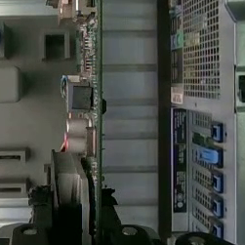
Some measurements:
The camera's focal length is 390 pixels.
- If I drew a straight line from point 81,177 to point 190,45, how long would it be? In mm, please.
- I'd say 277 mm.
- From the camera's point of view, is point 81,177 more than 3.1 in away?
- yep
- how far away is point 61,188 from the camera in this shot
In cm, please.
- It's roughly 13.8 cm from the lens.
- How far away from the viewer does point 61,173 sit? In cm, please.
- Its depth is about 13.9 cm.
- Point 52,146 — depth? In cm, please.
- I'd say 44.5 cm.
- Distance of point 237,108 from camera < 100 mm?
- nope
